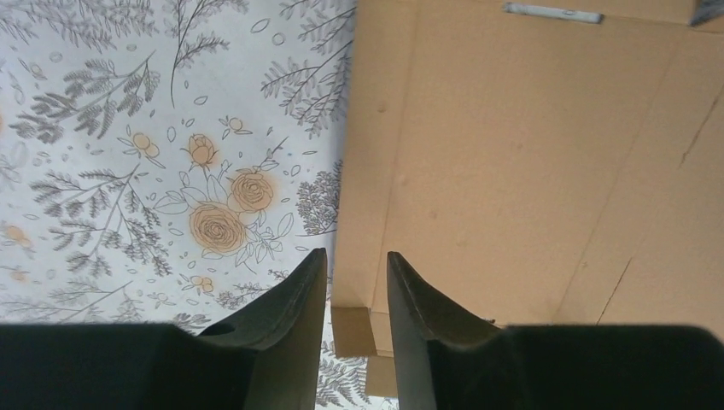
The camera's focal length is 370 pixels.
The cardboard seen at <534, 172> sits 0.128 metres from the gripper's fingertips.
